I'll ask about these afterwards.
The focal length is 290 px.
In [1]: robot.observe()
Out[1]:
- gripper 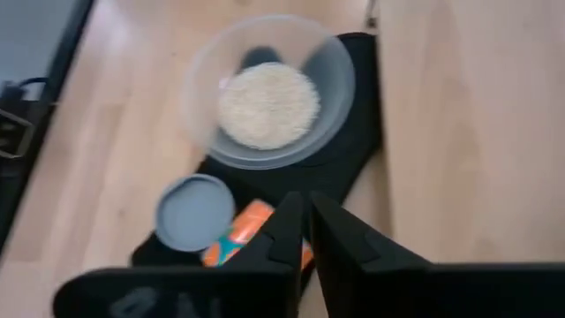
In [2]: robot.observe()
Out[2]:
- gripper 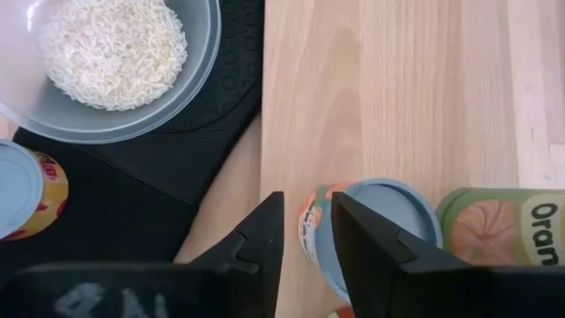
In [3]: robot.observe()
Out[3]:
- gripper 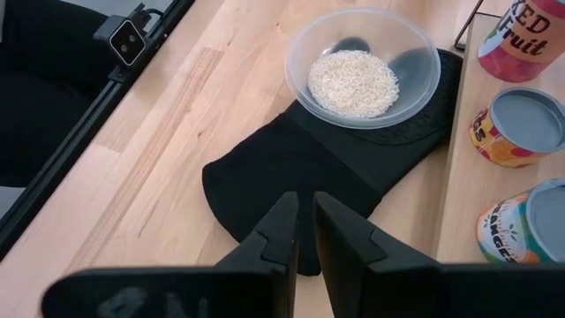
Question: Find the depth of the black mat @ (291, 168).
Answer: Maybe 29.8 cm.

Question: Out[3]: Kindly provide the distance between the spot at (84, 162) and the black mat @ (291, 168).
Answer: My estimate is 24.7 cm.

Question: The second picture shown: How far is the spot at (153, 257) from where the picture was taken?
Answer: It's about 20.6 cm away.

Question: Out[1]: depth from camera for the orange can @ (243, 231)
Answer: Somewhere near 20.0 cm.

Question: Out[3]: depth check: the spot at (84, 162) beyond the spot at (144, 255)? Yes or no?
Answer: Yes

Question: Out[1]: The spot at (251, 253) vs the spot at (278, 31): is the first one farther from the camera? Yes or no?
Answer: No

